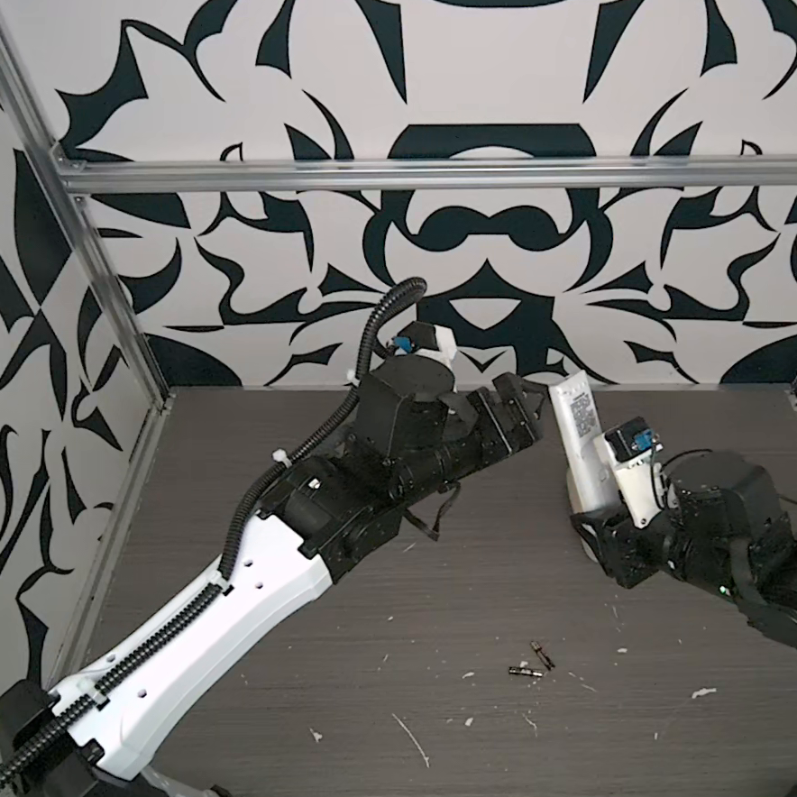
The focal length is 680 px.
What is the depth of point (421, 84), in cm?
87.8
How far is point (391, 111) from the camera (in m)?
0.902
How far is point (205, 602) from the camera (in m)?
0.440
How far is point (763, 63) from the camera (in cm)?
86.0
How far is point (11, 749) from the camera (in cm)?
41.2
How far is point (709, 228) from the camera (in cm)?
103.4
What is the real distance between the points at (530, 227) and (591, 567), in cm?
51.9
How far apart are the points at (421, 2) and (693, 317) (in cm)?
65.0
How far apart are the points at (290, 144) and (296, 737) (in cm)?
78.3
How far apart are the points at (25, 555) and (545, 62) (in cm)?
92.6
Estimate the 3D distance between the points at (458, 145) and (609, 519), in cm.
59.1
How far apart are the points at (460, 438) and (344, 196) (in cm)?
57.9
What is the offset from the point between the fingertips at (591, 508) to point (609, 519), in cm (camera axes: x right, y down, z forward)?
-0.3, 0.3, -9.1
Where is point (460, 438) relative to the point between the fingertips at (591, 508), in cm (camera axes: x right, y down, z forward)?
-13.9, -7.0, -12.9
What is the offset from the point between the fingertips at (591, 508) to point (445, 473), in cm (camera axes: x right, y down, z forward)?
-15.1, -4.0, -14.3
